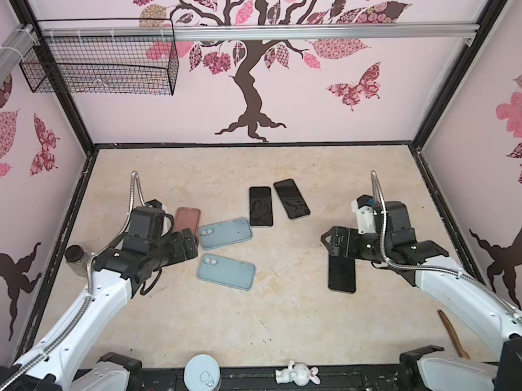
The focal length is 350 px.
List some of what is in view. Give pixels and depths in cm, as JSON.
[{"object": "white rabbit figurine", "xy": [298, 374], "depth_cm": 74.6}, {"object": "black phone tilted middle", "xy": [290, 195], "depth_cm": 108.3}, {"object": "white round can", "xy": [202, 377], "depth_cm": 72.1}, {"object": "black phone upright", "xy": [260, 198], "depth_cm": 109.2}]
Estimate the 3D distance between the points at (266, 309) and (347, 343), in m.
0.203
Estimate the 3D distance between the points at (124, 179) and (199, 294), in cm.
47.3
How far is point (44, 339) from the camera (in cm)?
44.7
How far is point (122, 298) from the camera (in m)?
0.550
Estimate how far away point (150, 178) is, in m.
1.140
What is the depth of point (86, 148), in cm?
122.9
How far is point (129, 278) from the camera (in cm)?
55.7
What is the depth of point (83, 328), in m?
0.473
